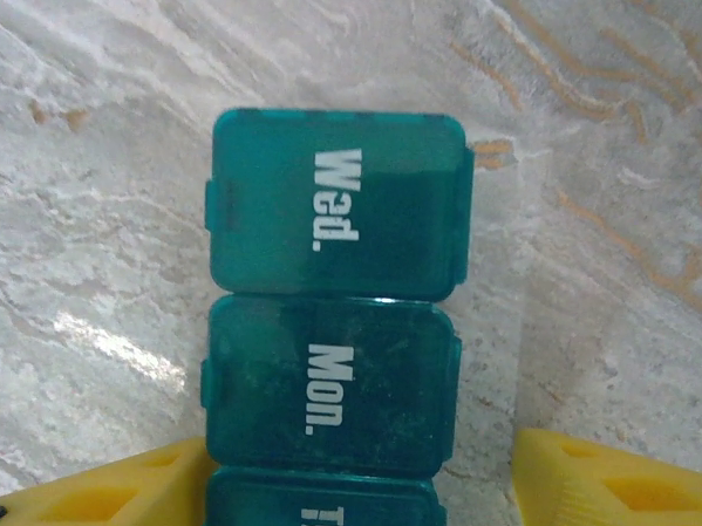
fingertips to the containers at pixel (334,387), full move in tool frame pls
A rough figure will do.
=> 0 inches left, then 1 inch up, then 1 inch back
